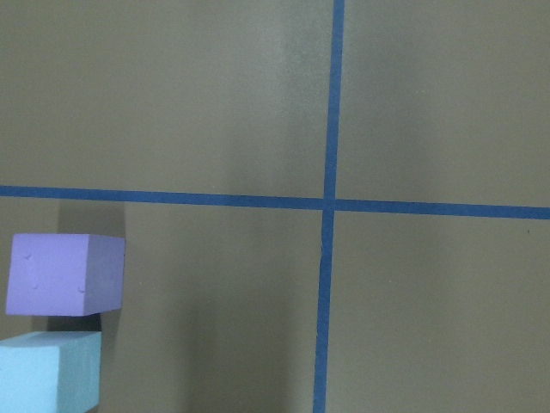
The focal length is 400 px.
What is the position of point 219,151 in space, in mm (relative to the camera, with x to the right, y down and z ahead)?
(-51, -49, 364)

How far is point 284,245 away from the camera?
1.138 feet

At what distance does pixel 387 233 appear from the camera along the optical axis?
13.43 inches

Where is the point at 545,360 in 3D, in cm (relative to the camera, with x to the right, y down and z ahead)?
(21.7, 12.5, 31.6)

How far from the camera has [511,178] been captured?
0.339m

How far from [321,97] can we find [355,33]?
69 mm

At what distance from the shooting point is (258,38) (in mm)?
376

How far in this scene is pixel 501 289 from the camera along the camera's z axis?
1.073 feet

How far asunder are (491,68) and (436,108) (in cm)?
6.2

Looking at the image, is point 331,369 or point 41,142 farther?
point 41,142

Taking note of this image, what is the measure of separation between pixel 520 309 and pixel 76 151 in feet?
1.361

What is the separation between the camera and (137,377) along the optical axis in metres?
0.341

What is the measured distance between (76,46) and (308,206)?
279 mm

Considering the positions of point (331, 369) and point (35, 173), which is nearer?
point (331, 369)

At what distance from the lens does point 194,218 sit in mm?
356

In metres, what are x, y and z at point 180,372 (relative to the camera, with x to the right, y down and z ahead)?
(-0.081, 0.143, 0.338)

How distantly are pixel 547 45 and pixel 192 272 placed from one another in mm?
375

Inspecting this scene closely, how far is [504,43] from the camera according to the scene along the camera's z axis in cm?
35.6

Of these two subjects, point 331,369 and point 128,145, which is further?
point 128,145

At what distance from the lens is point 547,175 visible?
0.336m

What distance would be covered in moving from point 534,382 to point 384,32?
0.324 metres
